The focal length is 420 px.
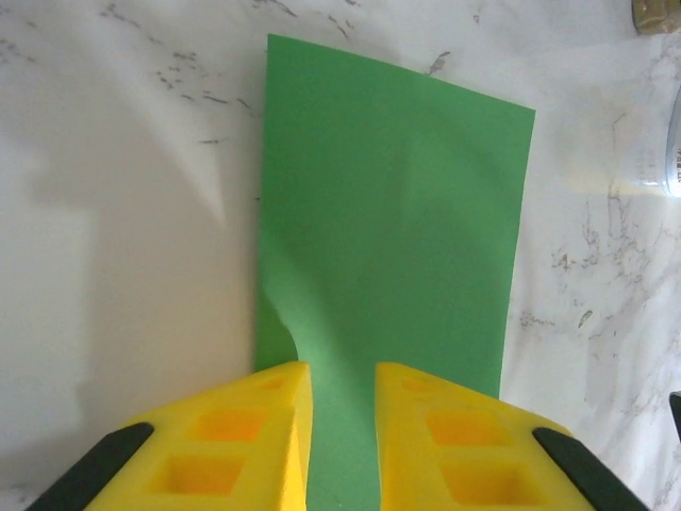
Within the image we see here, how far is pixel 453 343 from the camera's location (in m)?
0.126

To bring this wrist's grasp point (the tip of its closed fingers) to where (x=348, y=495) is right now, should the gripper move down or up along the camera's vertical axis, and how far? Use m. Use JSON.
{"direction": "down", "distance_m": 0.033}

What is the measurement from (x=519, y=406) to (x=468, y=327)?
6.1 cm

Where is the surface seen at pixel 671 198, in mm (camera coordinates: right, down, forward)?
(202, -34, 251)

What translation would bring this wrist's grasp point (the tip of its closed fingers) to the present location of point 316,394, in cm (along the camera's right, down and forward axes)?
(-0.6, 0.3, 0.1)

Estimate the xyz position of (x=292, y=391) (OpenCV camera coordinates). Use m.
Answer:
(-0.008, 0.025, 0.075)

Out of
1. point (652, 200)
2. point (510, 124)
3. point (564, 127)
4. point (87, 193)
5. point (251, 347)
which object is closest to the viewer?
point (87, 193)

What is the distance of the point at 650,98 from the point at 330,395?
21.5 centimetres

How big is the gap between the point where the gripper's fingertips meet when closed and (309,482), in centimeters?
2.7

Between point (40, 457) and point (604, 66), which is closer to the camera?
point (40, 457)

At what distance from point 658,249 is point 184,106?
286mm

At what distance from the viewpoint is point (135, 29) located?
0.063 metres

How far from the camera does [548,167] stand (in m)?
0.148

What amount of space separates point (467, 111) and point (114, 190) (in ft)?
0.293

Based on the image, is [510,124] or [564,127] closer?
[510,124]

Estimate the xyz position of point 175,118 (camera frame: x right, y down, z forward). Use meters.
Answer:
(-0.027, -0.022, 0.068)

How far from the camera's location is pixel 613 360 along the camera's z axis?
23.1 centimetres

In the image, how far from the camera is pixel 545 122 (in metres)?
0.142

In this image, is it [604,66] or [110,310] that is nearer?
[110,310]

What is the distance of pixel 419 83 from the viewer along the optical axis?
0.100 m

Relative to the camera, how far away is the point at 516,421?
0.212 feet

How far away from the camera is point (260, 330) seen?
8.4cm

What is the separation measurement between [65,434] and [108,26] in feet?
0.207

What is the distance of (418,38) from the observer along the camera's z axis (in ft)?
0.324

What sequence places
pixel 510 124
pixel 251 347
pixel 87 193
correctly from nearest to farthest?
pixel 87 193 < pixel 251 347 < pixel 510 124

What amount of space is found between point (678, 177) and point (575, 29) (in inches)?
5.74

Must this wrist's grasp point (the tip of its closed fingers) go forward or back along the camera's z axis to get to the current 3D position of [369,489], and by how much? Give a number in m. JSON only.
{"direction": "forward", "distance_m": 0.018}
